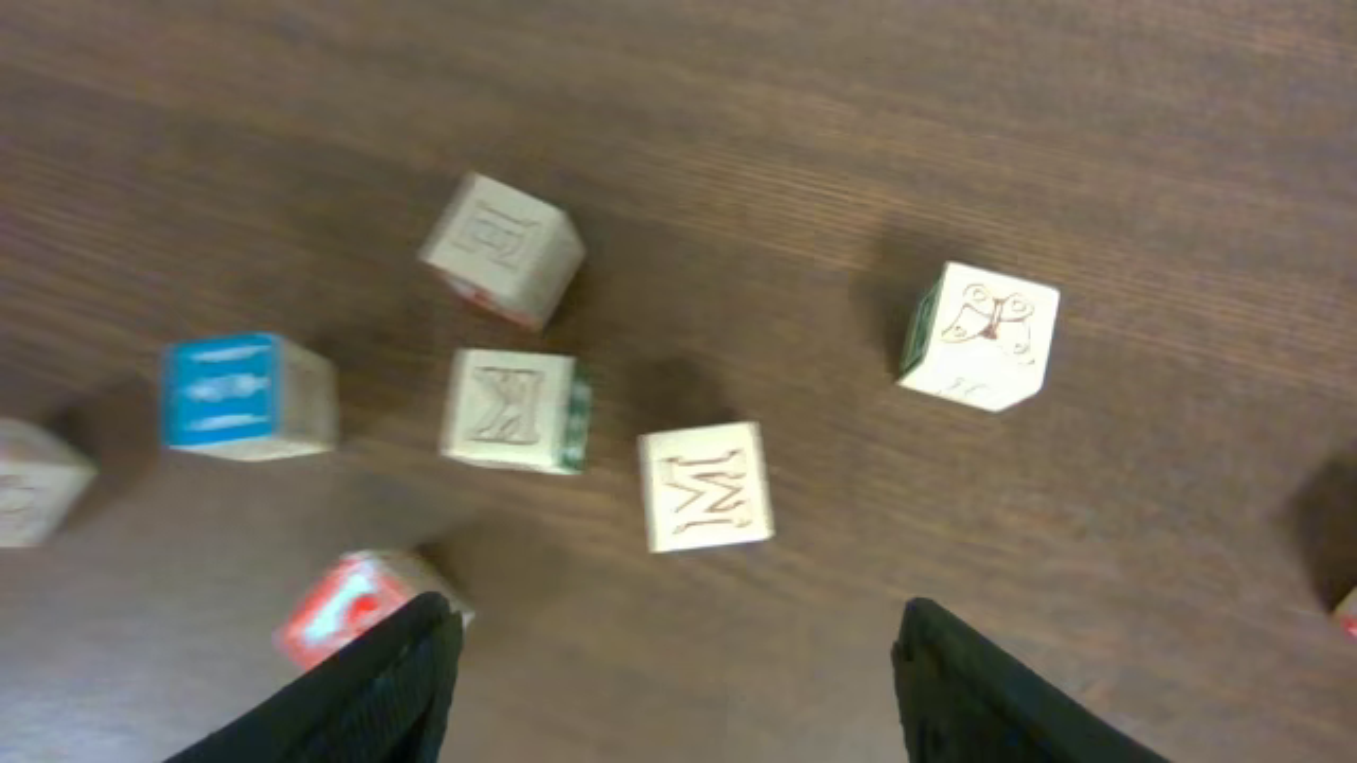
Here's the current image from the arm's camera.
Need depth of the sketch cube at pixel (505,251) from the camera. In centimeters, please.

Around 19.7 centimeters.

Verify: width of the block at pixel (705,480) > 2 centimeters?

Yes.

Give the 3D distance separating the sketch cube at pixel (505,251) and the pale cube at pixel (520,395). In centimeters, please.

Around 4.3 centimeters.

